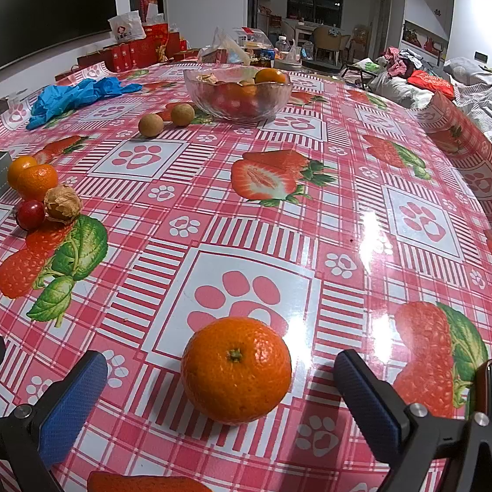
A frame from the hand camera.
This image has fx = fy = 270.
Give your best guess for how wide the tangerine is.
Approx. 1.4 inches.

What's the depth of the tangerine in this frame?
Approx. 3.0 inches.

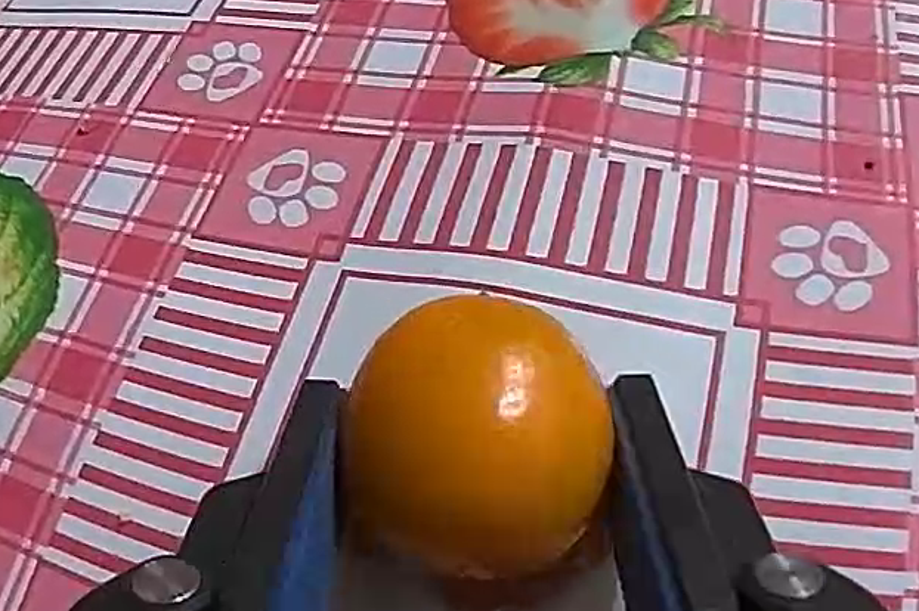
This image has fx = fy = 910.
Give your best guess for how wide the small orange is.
Approx. 1.3 inches.

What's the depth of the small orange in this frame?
Approx. 3.9 inches.

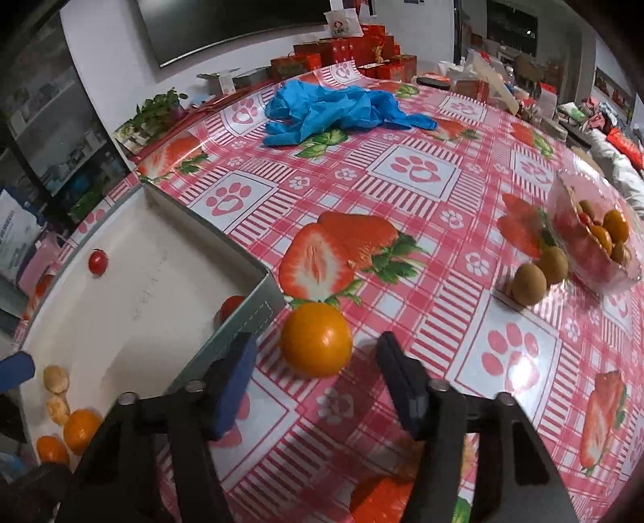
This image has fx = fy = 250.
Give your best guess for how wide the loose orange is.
Approx. 1.3 inches.

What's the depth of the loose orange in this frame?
Approx. 4.0 inches.

